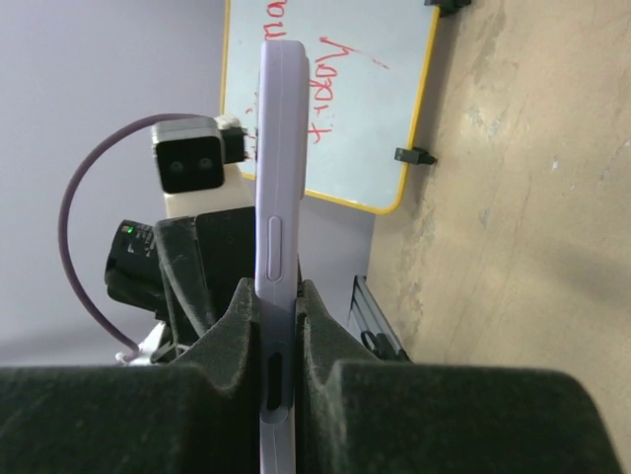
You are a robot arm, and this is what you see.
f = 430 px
* **the spot at (459,92) range from camera (inches):** 16
* **the spot at (53,275) to the spot at (490,92) dist (inches):** 28
* **the spot at (490,92) observed depth (inches):** 14
* **the spot at (53,275) camera distance (inches):** 28
* **the spot at (185,129) camera range (inches):** 10
* **the spot at (528,120) depth from viewpoint (inches):** 12
* **sensor-to-spot at (51,334) distance (inches):** 29
* **spatial distance the spot at (528,120) to the spot at (137,418) (inches):** 13
